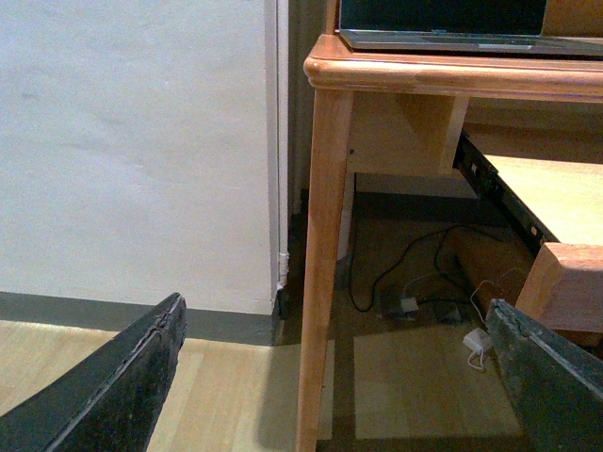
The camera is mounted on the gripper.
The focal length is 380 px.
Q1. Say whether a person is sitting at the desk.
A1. No, nobody is.

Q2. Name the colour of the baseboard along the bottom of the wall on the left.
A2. The baseboard is grey.

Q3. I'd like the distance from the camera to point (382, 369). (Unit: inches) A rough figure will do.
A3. 38 in

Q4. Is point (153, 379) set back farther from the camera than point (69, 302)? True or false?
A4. False

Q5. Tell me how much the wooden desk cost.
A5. Can't tell from the photo.

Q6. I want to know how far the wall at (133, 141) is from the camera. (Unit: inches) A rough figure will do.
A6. 28 in

